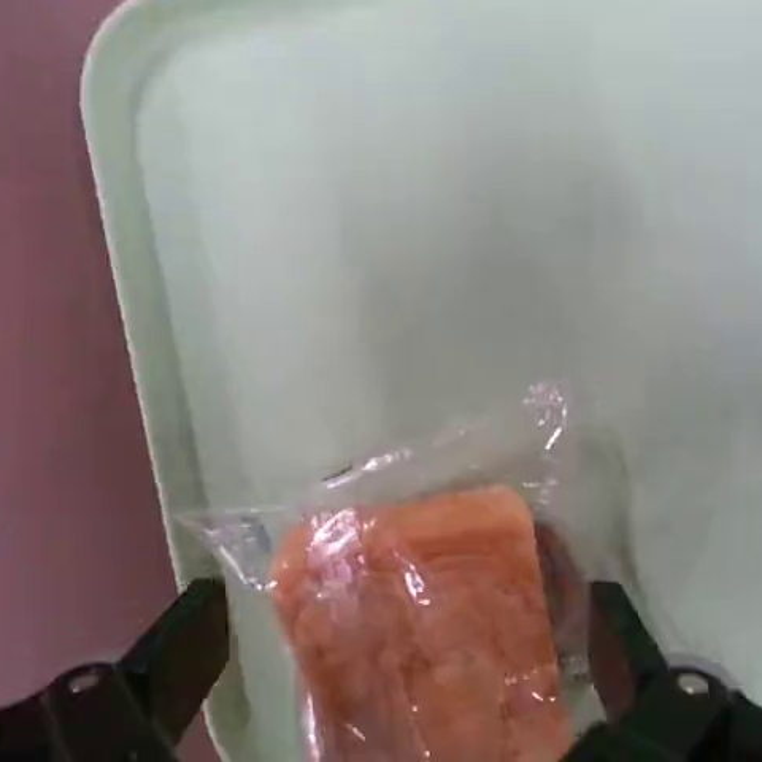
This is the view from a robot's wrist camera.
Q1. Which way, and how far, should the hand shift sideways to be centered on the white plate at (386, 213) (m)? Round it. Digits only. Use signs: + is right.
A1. -0.01

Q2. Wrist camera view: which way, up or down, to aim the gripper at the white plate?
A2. up

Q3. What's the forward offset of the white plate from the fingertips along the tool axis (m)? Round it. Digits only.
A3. 0.05

